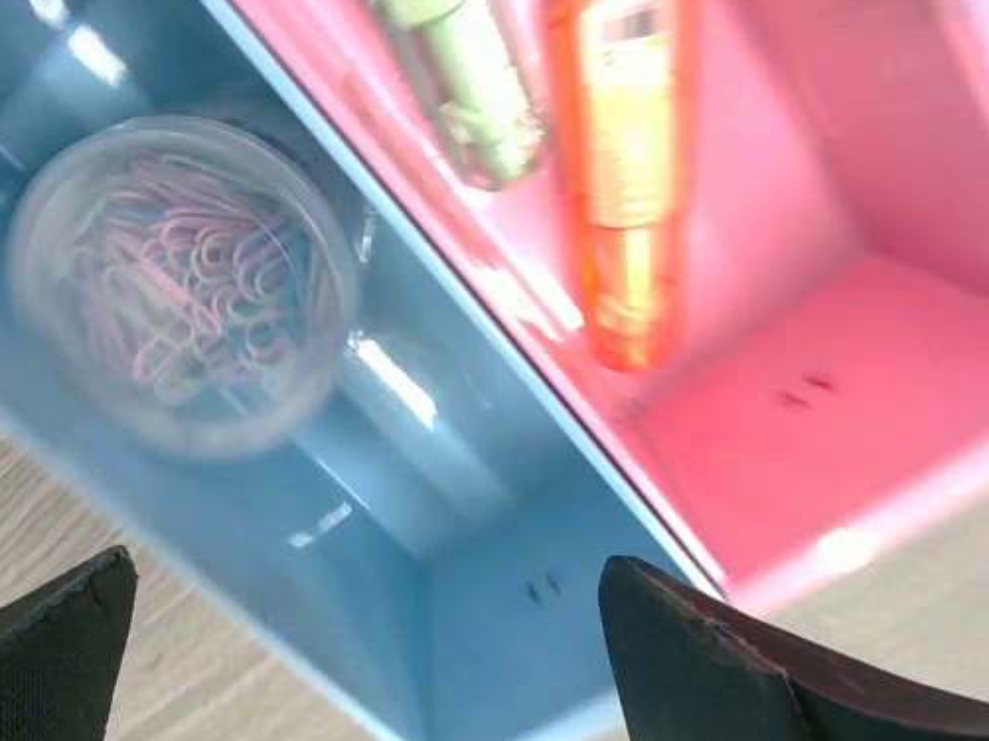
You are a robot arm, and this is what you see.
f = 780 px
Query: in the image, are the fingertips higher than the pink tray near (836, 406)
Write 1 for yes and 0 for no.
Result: 0
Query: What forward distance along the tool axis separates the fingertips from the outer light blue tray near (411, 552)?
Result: Approx. 45 mm
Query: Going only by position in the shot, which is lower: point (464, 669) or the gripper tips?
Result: Point (464, 669)
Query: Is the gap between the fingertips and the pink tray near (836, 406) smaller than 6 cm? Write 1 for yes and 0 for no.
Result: 0
